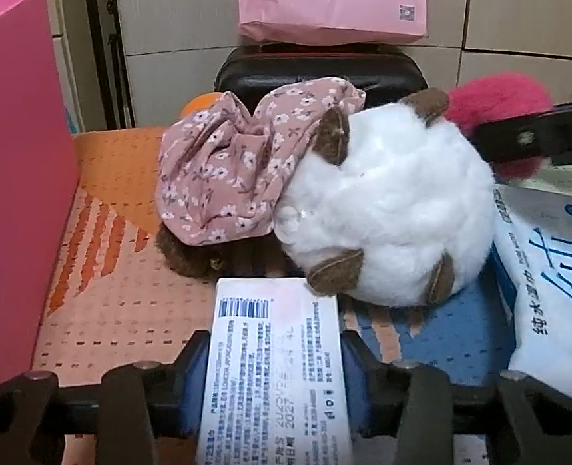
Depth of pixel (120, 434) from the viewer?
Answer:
7.5 cm
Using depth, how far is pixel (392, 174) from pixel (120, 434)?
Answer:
10.9 cm
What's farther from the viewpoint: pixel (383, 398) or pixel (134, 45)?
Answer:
Pixel (134, 45)
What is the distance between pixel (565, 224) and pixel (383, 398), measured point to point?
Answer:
13.2 cm
